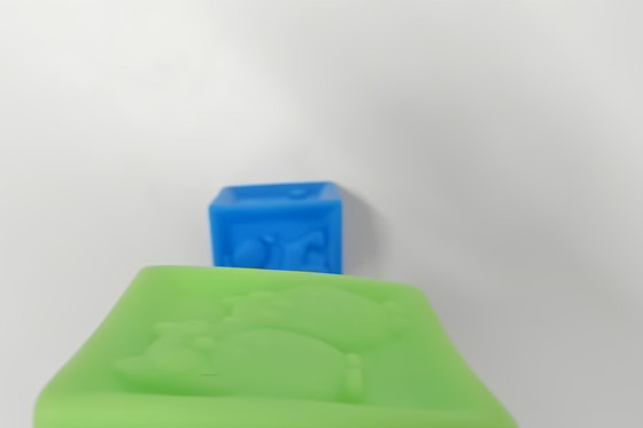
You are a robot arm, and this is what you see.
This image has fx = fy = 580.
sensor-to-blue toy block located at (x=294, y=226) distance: 24.1 centimeters
